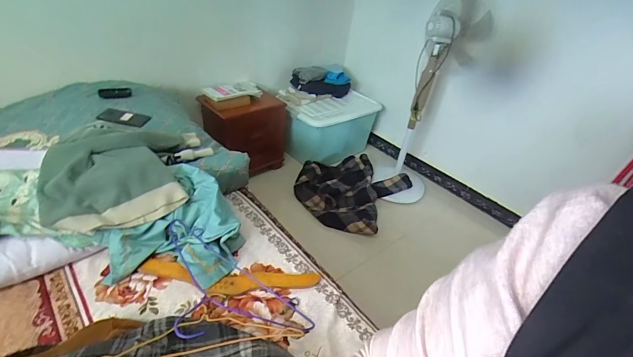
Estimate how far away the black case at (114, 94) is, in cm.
132.6
